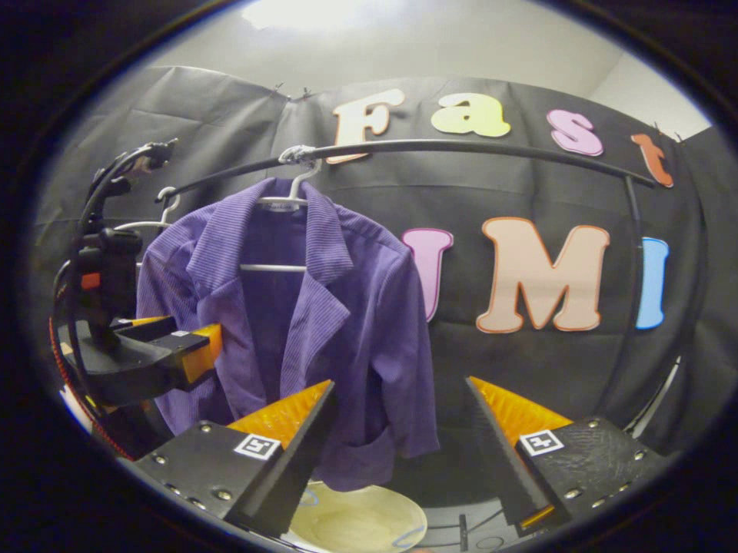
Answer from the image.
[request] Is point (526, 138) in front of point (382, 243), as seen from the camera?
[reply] No
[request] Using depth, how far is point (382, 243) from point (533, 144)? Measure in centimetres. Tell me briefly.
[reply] About 60.0 cm.
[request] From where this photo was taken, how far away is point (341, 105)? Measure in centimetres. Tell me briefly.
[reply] I'd say 75.0 cm.
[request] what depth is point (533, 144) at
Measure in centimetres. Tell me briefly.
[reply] I'd estimate 49.0 cm.
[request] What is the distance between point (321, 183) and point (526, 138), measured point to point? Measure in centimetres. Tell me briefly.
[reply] Close to 66.6 cm.
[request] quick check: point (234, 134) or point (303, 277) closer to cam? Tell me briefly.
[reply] Point (303, 277), it seems.
